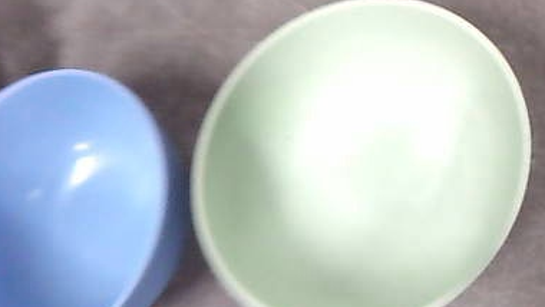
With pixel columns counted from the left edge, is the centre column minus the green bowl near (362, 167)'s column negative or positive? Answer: negative
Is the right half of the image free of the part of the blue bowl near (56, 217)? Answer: yes
